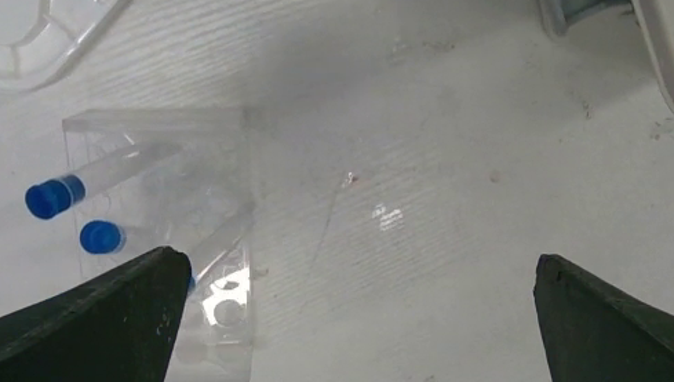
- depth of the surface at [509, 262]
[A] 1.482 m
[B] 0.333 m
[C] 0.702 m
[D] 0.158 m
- B
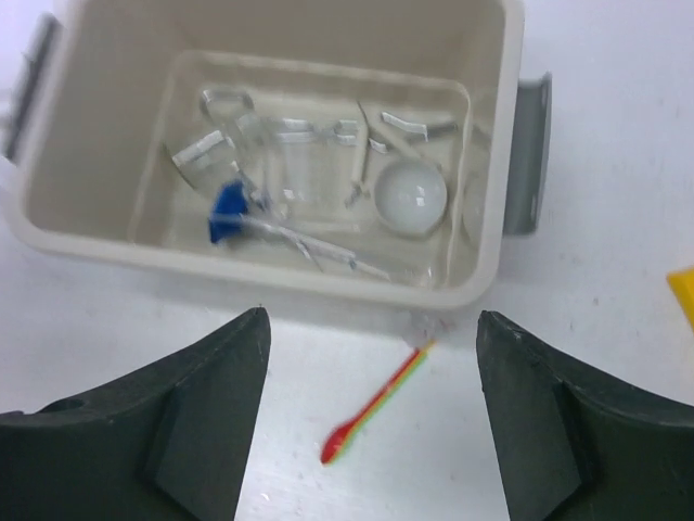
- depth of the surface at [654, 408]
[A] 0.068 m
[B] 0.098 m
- A
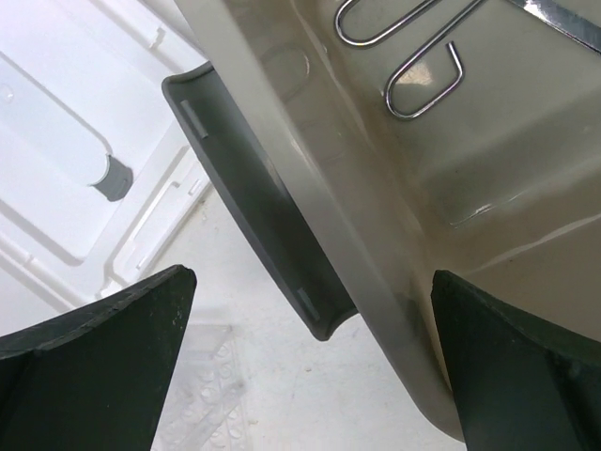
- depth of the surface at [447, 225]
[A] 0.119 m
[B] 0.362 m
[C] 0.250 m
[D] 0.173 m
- C
